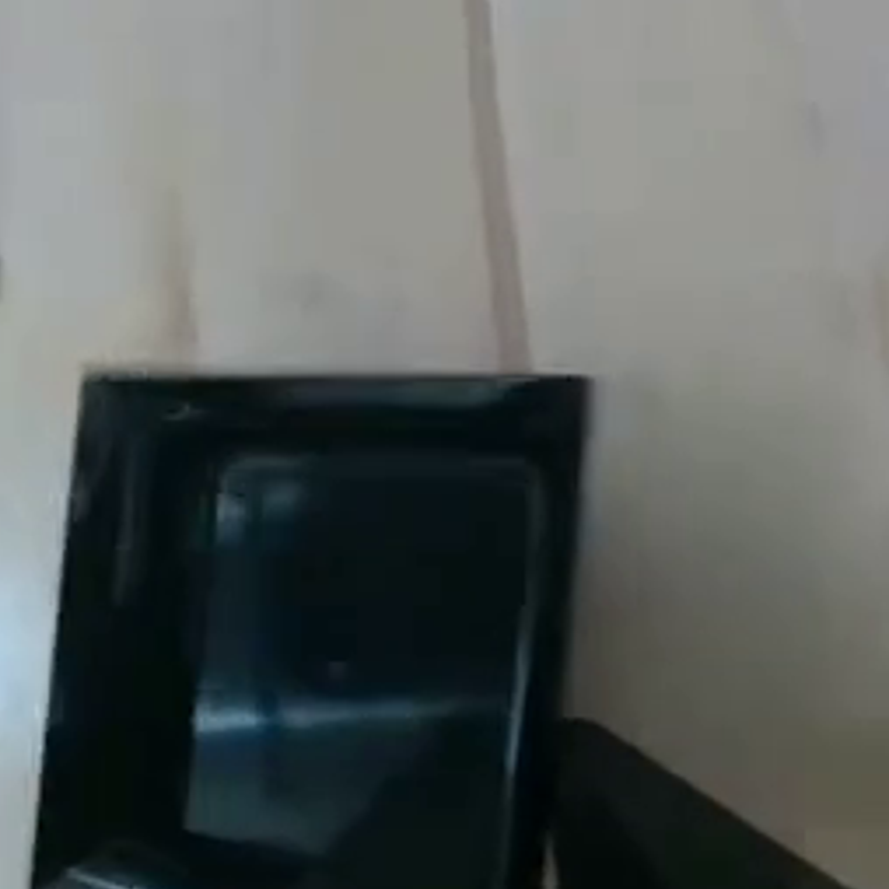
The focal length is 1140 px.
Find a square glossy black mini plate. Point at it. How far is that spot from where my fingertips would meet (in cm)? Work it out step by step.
Where the fingertips would meet: pixel (512, 760), depth ≈ 10.9 cm
Square glossy black mini plate: pixel (323, 523), depth ≈ 11.4 cm
Forward = object depth − fingertip depth = 11.4 − 10.9 = 0.5 cm
Right of the fingertips ≈ -1.8 cm
Down from the fingertips ≈ -2.3 cm
Total distance = √(forward² + right² + down²) = √(0.5² + (-1.8)² + (-2.3)²) = 3.0 cm
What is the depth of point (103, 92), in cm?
14.7
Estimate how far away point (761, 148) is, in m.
0.111
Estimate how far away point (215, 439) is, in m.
0.116
